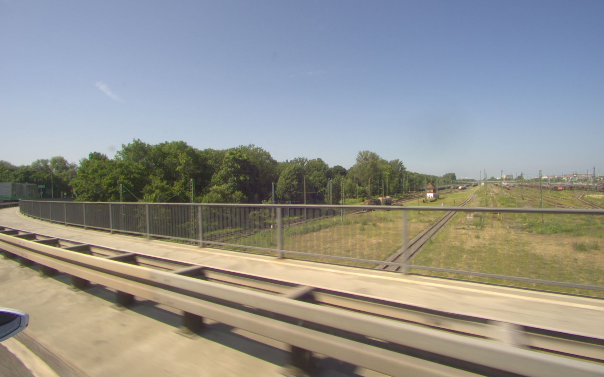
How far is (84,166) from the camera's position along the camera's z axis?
73394 mm

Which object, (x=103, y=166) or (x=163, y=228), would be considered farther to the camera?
(x=103, y=166)

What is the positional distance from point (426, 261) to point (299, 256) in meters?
16.7

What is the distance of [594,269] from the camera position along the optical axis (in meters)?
34.2

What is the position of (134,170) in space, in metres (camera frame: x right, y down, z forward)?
(-40.67, -5.49, 74.94)

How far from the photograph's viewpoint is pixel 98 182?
64136 millimetres

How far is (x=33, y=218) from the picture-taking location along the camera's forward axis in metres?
17.1

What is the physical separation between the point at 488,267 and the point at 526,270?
11.9ft

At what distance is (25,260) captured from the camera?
600 cm

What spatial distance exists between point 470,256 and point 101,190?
70971 millimetres

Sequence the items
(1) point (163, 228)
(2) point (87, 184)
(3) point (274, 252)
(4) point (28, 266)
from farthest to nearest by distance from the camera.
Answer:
(2) point (87, 184) → (3) point (274, 252) → (1) point (163, 228) → (4) point (28, 266)

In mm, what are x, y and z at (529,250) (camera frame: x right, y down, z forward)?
(32587, 7749, 44332)

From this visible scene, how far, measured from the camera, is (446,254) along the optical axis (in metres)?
41.5

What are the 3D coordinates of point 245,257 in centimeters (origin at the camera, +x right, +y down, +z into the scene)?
(-803, 853, 4328)

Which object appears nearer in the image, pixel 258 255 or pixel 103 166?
pixel 258 255

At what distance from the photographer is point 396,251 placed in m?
46.7

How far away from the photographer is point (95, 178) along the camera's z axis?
6959 centimetres

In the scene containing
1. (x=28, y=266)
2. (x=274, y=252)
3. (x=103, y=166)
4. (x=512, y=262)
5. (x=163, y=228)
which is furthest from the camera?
(x=103, y=166)

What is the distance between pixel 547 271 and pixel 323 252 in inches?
1044

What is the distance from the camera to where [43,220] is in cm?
1523

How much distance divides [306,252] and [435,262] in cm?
1785

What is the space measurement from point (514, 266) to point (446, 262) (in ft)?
23.6

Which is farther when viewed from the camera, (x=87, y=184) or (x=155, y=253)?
(x=87, y=184)
